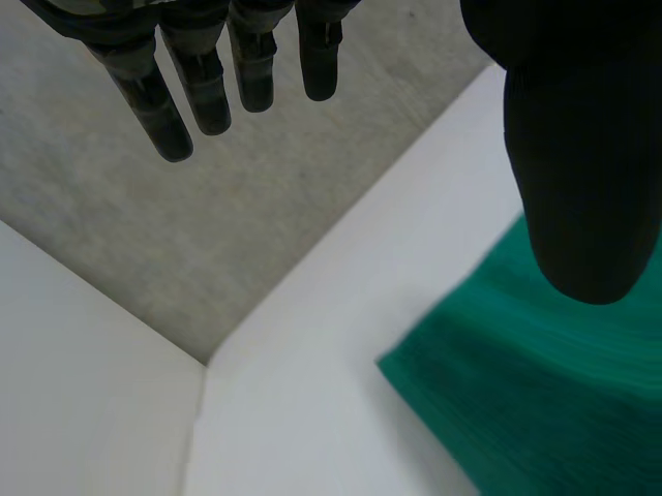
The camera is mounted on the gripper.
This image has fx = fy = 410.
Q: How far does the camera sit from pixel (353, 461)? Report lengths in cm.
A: Around 28.3cm.
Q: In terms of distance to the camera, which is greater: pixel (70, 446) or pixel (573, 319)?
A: Pixel (70, 446).
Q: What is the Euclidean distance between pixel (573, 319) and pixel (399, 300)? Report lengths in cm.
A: Around 16.9cm.
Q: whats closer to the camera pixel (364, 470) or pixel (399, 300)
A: Pixel (364, 470).
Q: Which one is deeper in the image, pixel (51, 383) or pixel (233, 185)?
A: Pixel (233, 185).
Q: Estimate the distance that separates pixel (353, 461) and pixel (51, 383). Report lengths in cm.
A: Around 35.9cm.
